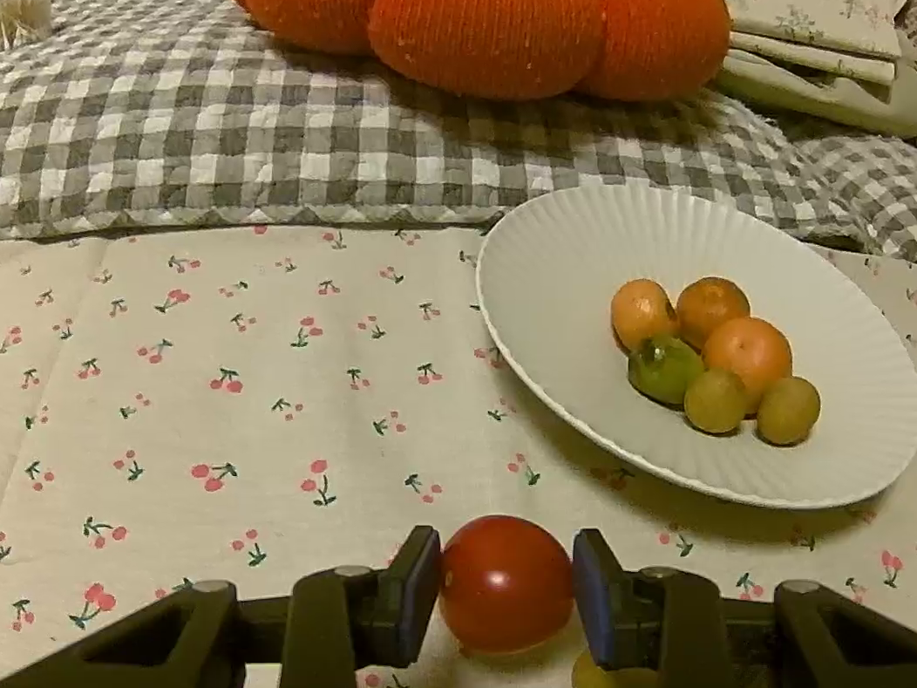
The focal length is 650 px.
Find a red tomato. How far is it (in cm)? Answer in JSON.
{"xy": [506, 596], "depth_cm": 14.3}
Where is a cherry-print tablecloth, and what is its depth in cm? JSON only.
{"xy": [168, 415], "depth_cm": 23.2}
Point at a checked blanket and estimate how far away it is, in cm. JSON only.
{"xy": [168, 127], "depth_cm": 30.0}
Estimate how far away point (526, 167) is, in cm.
35.3
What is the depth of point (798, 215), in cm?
39.0
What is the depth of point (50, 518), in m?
0.190
